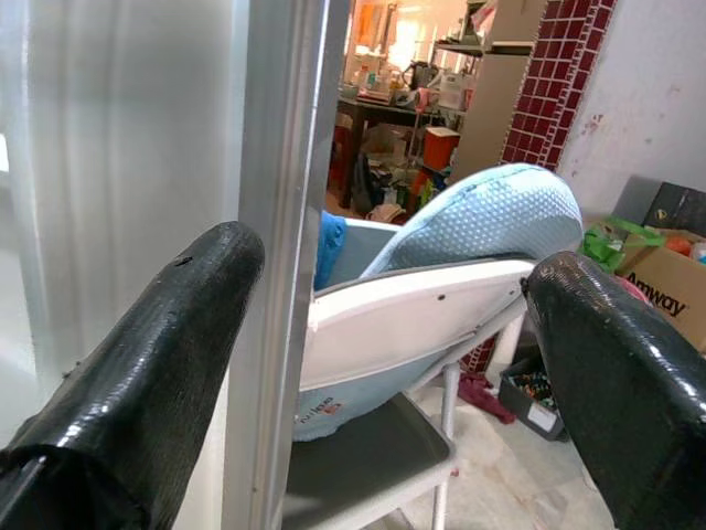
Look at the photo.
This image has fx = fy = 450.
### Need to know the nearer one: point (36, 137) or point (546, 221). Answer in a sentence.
Point (36, 137) is nearer the lens.

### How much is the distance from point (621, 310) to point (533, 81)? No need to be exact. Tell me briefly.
Roughly 1.33 meters.

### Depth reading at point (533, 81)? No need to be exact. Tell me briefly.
Roughly 1.22 meters.

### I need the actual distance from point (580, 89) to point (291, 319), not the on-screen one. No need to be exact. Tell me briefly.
Around 1.21 meters.

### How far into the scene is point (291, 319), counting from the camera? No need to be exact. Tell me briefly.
Roughly 0.22 meters.

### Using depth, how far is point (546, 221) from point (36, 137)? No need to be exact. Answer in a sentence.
They're about 0.43 meters apart.

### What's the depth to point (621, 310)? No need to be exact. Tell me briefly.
Somewhere near 0.07 meters.

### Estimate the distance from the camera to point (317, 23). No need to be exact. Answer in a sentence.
It's roughly 0.17 meters from the lens.

